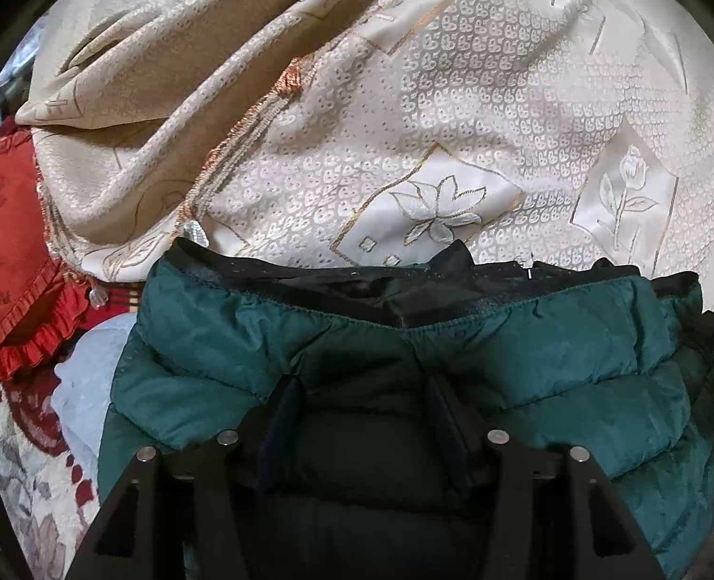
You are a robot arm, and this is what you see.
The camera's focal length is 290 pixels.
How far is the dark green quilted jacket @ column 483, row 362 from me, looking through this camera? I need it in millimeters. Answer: about 116 millimeters
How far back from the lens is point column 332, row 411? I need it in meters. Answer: about 0.115 meters
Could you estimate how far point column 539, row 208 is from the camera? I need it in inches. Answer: about 7.8 inches
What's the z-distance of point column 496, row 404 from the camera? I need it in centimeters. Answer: about 10.9 centimeters
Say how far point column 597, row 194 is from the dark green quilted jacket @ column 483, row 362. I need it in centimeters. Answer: about 25.0 centimeters
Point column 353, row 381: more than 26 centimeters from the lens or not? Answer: no
